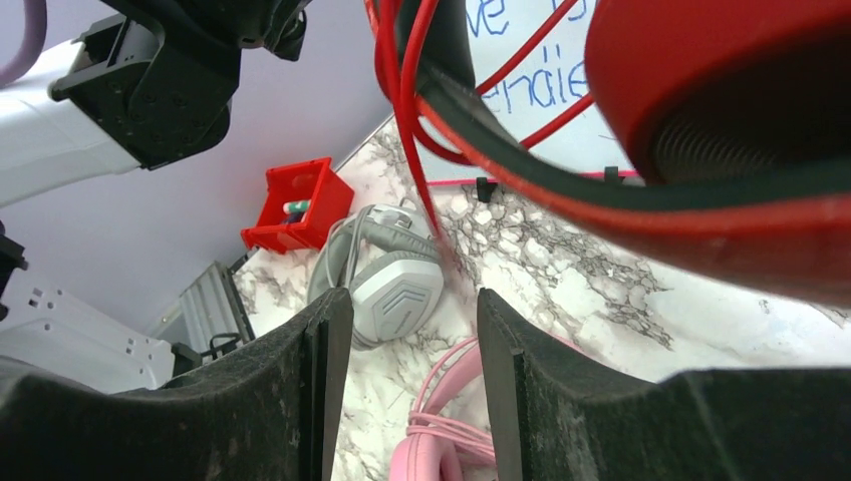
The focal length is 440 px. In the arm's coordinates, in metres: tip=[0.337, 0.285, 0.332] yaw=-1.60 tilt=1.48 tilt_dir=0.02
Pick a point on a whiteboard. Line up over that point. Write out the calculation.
Whiteboard: pixel (545, 84)
Spot straight below the gripper: (580, 442)
Gap right in the image: about 0.048 m (measured in the arm's xy plane; from this camera angle, the point appears left of the landing spot)
Gap up in the image: about 0.335 m
Image right, in the arm's axes = (cos(yaw), sin(yaw)) = (cos(-1.60), sin(-1.60)) = (-0.029, -1.000)
Image up, in the arm's axes = (-sin(yaw), cos(yaw)) = (1.000, -0.029)
Move = gap right * image right + gap up * image up = 0.048 * (-0.029, -1.000) + 0.335 * (1.000, -0.029) = (0.334, -0.058) m
Target = tip + move = (0.337, 0.285) + (0.334, -0.058) = (0.671, 0.227) m
Distance to move = sqrt(0.334^2 + (-0.058)^2) = 0.339 m
Already lined up (within 0.02 m)? 0.339 >= 0.02, so no
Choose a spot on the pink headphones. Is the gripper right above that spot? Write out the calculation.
Pink headphones: pixel (445, 443)
Spot straight below the gripper: (580, 442)
Gap right in the image: about -0.104 m
Gap up in the image: about -0.003 m
Image right, in the arm's axes = (cos(yaw), sin(yaw)) = (cos(-1.60), sin(-1.60)) = (-0.029, -1.000)
Image up, in the arm's axes = (-sin(yaw), cos(yaw)) = (1.000, -0.029)
Move = gap right * image right + gap up * image up = -0.104 * (-0.029, -1.000) + (-0.003) * (1.000, -0.029) = (0.000, 0.104) m
Target = tip + move = (0.337, 0.285) + (0.000, 0.104) = (0.337, 0.389) m
Distance to move = sqrt(0.000^2 + 0.104^2) = 0.104 m
Lined up (within 0.02 m)? 0.104 >= 0.02, so no
